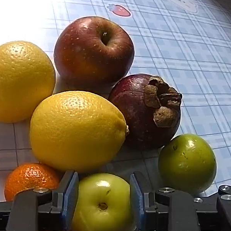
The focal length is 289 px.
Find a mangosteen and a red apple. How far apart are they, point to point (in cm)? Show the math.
Mangosteen: at (142, 111), depth ≈ 20.3 cm
Red apple: at (93, 51), depth ≈ 21.5 cm
Difference across the image ≈ 5.7 cm
Depth difference = 21.5 - 20.3 = 1.2 cm
Distance = √(difference across the image² + depth difference²) = √(5.7² + 1.2²) = 5.8 cm
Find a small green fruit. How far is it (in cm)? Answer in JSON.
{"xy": [103, 218], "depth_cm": 16.0}
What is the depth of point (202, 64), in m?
0.34
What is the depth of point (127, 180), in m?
0.22
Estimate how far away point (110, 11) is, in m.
0.34
